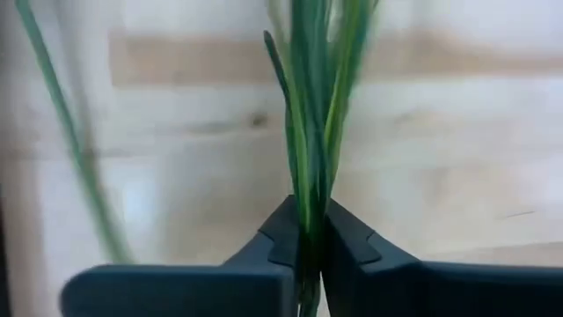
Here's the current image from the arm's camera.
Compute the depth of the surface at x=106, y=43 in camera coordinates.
0.133m.
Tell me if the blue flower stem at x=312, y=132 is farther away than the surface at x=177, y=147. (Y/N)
N.
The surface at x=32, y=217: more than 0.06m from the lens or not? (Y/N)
Y.
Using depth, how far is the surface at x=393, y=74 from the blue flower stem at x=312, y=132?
0.078m.
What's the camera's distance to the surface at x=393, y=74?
0.144m.
